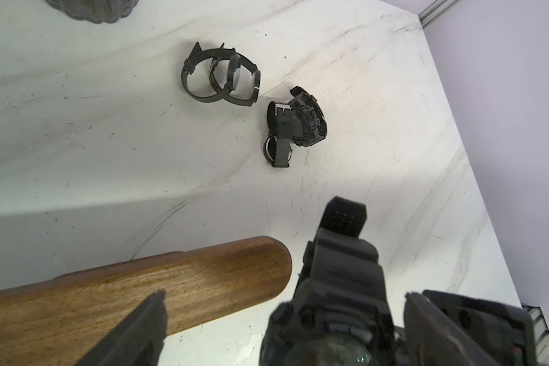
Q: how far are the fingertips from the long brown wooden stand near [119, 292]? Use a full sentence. The gap between the jaw tips and the long brown wooden stand near [119, 292] is about 0.139 meters.
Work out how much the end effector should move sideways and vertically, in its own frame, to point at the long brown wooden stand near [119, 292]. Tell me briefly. Go 0.110 meters left and 0.065 meters down.
